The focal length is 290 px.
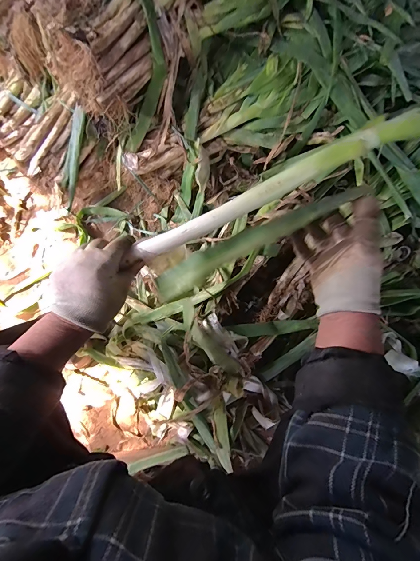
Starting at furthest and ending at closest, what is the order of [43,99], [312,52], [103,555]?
1. [43,99]
2. [312,52]
3. [103,555]

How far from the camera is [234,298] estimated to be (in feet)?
2.426

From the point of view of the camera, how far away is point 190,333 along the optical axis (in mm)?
653

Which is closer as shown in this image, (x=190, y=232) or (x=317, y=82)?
(x=190, y=232)

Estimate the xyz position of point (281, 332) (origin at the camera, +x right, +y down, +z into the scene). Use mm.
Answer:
(185, 134, 743)

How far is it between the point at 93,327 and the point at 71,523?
198 mm

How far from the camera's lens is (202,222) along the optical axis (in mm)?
349

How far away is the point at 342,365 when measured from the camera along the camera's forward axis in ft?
0.934

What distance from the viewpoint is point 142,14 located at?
624mm

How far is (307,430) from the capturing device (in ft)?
0.927

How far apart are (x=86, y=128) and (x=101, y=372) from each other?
0.613 m

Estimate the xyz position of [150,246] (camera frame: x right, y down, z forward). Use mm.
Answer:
(-75, -43, 363)

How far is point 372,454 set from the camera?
0.830ft

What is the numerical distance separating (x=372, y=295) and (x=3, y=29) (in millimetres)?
1077

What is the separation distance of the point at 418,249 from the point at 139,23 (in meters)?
0.925

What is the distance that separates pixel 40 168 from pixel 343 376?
2.769 ft

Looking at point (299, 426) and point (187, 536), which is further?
point (299, 426)

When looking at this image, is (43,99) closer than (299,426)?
No

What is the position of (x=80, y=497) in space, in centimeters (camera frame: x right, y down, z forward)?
(-9.2, 15.4, 20.4)

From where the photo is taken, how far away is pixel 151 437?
71.6 cm

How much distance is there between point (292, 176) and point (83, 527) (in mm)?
353

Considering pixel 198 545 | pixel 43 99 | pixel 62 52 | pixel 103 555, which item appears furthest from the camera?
pixel 43 99

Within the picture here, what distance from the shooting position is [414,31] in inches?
31.04
